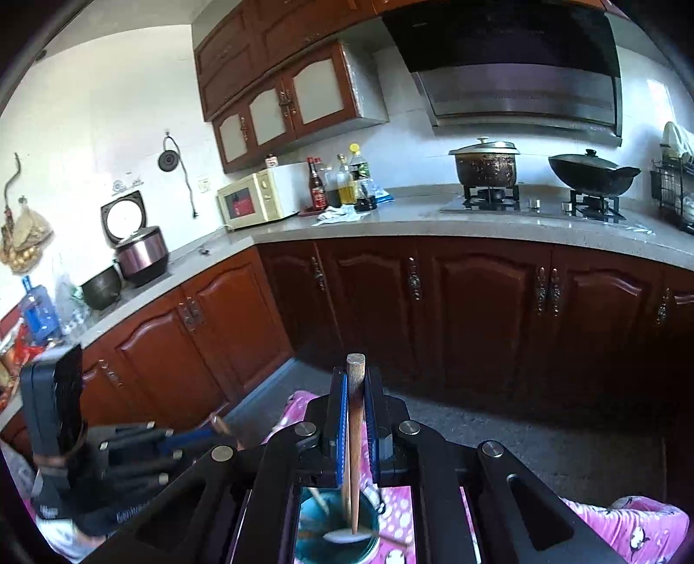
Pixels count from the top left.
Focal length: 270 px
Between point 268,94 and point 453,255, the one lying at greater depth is point 268,94.
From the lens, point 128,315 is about 29.5 inches away.
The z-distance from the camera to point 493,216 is 24.3 inches.
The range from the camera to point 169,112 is 40.6 inches.
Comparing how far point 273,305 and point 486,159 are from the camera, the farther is point 273,305.
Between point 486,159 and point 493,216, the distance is 8.1 inches.
